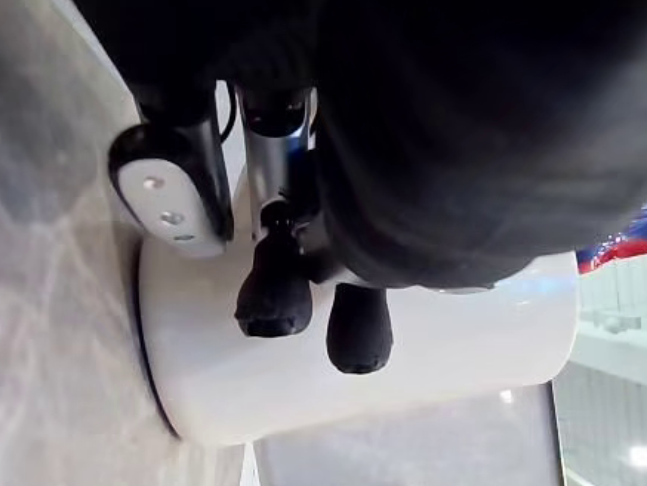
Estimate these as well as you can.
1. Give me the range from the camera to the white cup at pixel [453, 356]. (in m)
around 0.140 m
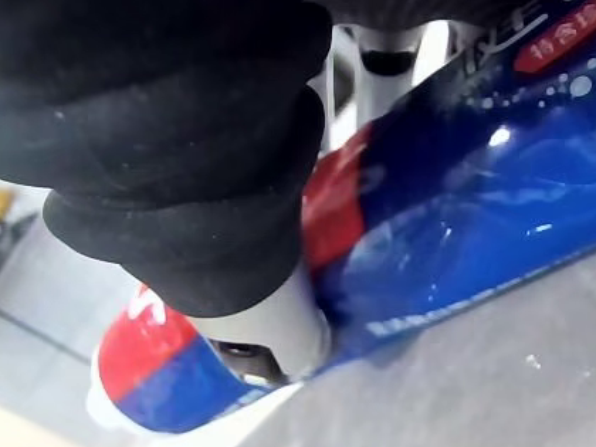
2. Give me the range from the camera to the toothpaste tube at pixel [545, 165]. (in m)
around 0.072 m
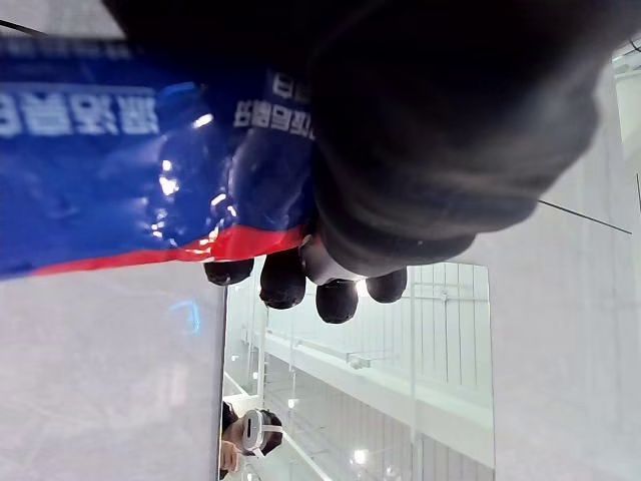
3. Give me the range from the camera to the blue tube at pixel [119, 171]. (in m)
around 0.063 m
